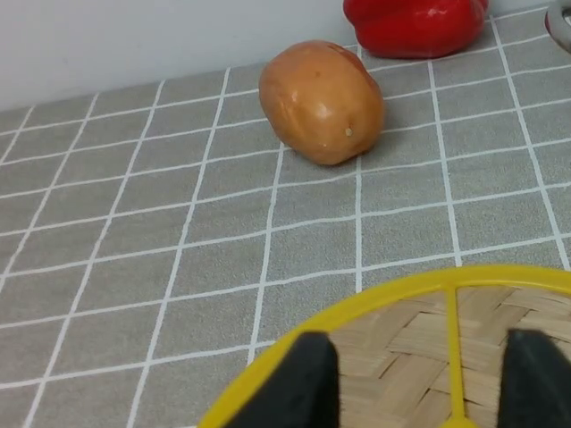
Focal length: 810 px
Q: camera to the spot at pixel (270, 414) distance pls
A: 3.6 inches
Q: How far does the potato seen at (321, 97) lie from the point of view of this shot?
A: 15.5 inches
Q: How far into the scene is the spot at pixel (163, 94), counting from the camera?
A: 20.6 inches
